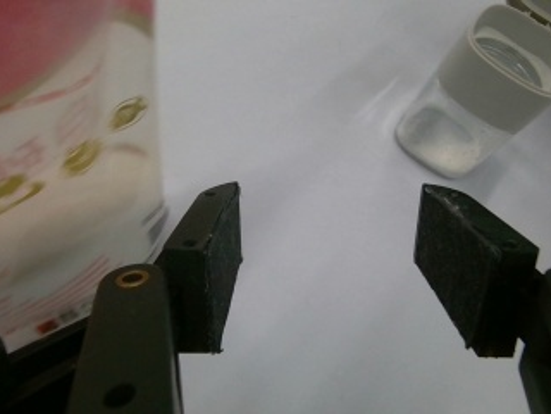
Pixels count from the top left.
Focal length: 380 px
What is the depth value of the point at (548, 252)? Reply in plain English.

I'd say 0.294 metres.

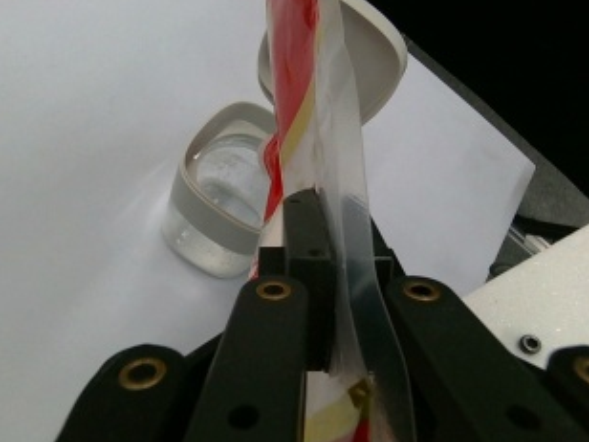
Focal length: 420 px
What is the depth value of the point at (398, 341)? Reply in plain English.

I'd say 0.069 metres.

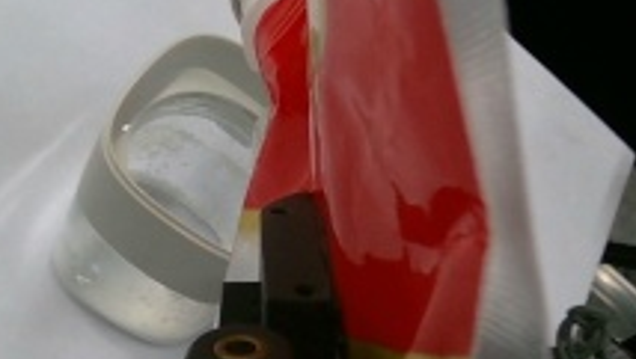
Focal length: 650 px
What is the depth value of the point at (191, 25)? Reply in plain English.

I'd say 0.353 metres.

